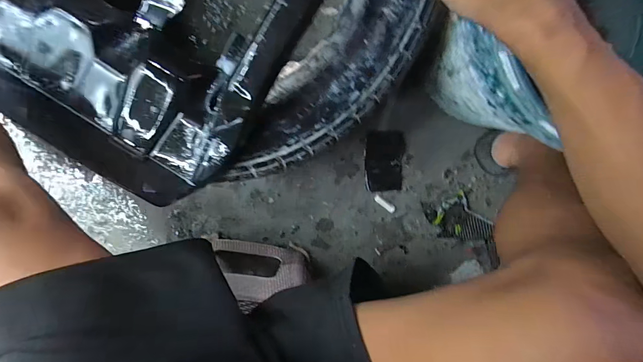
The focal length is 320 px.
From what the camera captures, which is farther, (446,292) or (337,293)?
(337,293)

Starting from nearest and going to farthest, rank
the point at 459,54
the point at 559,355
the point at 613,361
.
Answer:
1. the point at 613,361
2. the point at 559,355
3. the point at 459,54

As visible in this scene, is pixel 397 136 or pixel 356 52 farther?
pixel 397 136

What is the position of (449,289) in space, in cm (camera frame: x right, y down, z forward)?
(13.7, 11.6, 34.1)

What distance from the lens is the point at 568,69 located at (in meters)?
0.221

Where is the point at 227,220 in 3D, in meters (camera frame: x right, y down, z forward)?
(-0.188, 0.080, 0.637)

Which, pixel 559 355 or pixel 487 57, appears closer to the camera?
pixel 559 355

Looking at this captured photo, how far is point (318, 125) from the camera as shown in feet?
1.222

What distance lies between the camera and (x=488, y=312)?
297mm

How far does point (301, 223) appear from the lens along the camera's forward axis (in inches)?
25.19

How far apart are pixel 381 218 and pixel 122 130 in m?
0.461

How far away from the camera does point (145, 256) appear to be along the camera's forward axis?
17.55 inches

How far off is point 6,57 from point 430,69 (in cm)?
53.7

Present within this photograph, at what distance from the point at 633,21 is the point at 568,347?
1.485 feet

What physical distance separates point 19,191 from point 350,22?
0.485 metres

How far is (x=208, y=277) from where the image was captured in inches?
17.75

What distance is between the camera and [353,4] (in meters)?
0.376

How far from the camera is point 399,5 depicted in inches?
13.70

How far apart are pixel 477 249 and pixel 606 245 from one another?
1.326 feet

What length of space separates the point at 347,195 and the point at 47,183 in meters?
0.562

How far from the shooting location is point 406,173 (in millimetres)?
622

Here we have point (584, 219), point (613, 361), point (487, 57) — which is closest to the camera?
point (613, 361)

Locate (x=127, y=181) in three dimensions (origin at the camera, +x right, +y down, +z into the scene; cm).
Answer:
(-23.5, 0.0, 38.6)
